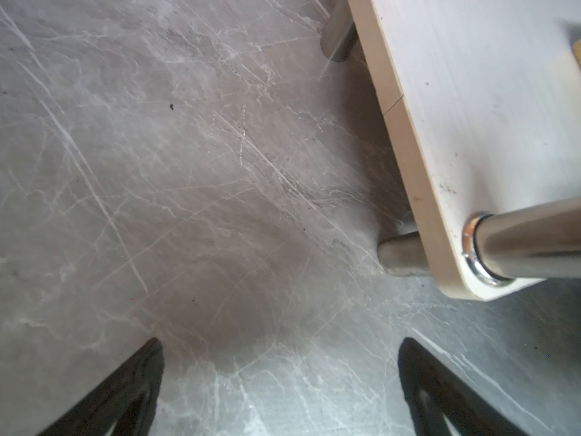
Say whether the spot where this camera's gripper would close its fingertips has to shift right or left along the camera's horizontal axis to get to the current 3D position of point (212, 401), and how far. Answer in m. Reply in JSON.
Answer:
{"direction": "left", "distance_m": 0.036}

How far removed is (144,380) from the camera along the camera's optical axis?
0.261 ft

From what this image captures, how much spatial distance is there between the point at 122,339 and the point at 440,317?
0.640 ft

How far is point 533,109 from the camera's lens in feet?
0.462

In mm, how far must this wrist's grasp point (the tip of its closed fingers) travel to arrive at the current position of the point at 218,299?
56

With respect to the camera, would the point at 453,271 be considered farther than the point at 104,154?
No

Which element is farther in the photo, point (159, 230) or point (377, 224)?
point (377, 224)

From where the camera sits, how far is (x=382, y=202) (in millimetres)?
180

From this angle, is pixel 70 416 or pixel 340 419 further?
pixel 340 419

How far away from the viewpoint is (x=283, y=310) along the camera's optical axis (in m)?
0.146

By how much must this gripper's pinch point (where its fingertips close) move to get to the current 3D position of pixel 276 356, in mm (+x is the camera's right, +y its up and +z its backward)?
(-4, -24, -45)

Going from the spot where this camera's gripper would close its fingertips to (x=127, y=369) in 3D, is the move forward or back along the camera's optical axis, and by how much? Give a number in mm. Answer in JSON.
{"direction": "back", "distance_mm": 21}

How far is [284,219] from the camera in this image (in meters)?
0.157

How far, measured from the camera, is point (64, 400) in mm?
111

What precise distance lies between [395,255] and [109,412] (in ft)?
0.486

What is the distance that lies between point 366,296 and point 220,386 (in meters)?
0.099

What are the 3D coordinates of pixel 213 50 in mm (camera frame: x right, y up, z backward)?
(-54, 110, -168)

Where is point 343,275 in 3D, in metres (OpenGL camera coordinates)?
(0.034, -0.035, -0.160)

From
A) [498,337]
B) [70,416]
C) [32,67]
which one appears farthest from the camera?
[498,337]

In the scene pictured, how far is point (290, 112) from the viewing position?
0.572 ft

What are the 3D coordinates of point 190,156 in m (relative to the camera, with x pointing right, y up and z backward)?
(-0.062, 0.036, -0.149)

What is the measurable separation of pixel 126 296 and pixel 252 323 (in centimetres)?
6.8

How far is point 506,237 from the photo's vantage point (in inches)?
3.84

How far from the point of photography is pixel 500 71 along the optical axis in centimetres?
14.0

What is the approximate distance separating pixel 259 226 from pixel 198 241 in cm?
3.7

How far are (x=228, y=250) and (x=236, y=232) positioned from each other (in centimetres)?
1.1

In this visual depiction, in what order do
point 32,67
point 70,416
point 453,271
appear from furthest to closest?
point 32,67 → point 453,271 → point 70,416
